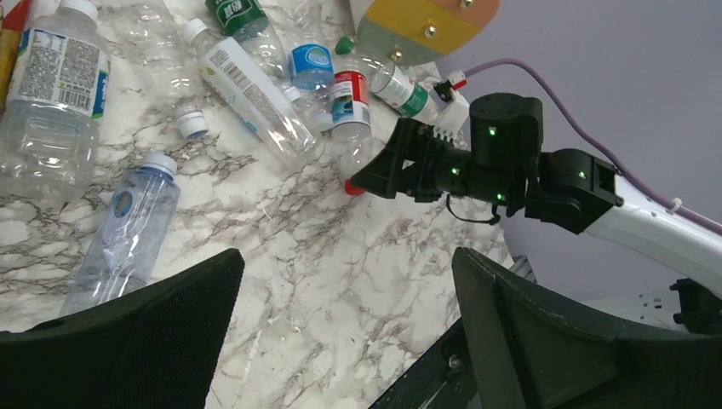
Q: If you swept your eyes down from the top edge of the picture, which of the plastic bottle near [116, 266] or the white cap near [191, 123] would you come to first?
A: The white cap.
Q: Would a gripper starting at the left edge of the image have less or more risk of hitting the white cap near [191, 123] than one at the right edge?
A: More.
Q: Hooking the plastic bottle near [116, 266] and towing it leftward across the picture would take it which way, away from the centre or toward the centre?
A: Away from the centre.
